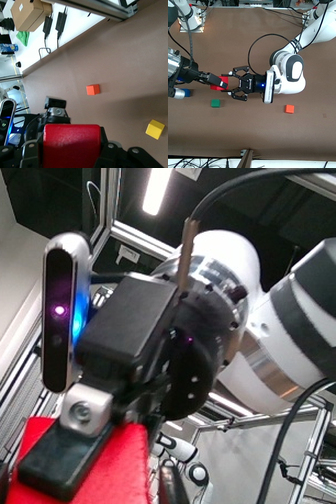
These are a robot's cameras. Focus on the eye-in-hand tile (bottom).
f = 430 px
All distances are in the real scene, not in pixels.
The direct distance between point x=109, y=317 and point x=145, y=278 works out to 0.03 meters.
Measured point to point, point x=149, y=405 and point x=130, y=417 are 0.03 meters apart.
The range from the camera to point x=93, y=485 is 0.13 meters.
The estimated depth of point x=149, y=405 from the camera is 0.19 meters.
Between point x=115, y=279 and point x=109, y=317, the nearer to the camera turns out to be point x=109, y=317.
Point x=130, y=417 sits 0.16 meters from the camera.
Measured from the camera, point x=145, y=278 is 0.20 meters away.
